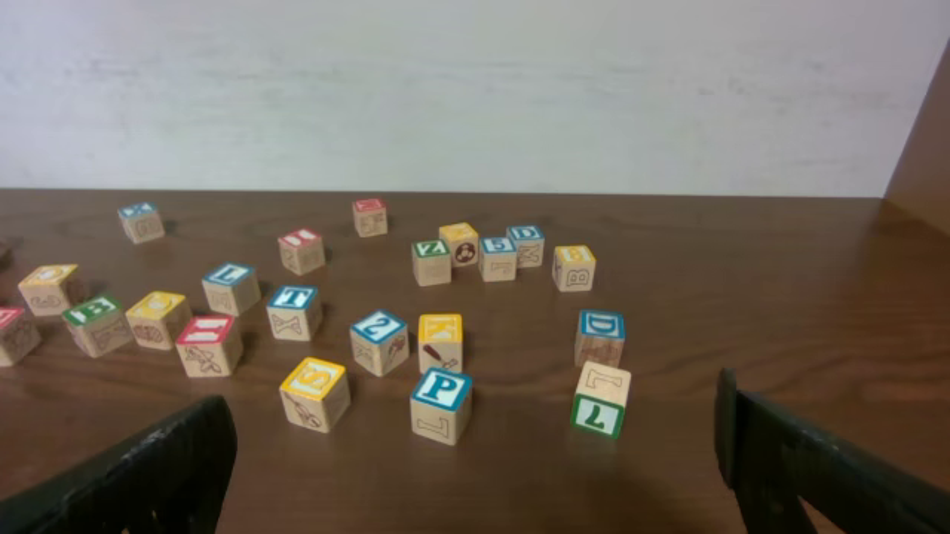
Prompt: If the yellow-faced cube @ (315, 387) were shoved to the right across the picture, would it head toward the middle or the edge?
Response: the middle

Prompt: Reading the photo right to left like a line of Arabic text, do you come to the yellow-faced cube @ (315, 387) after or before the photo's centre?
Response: after

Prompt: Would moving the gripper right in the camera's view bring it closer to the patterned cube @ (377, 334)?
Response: no

